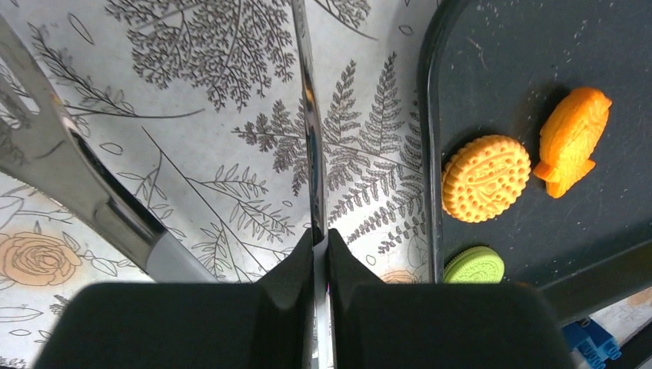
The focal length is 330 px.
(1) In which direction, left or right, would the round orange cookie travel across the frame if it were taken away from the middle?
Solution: right
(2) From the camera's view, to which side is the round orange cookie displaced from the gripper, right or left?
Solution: right
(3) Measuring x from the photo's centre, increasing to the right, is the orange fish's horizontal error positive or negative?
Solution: positive
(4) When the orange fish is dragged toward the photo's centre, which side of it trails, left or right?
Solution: right
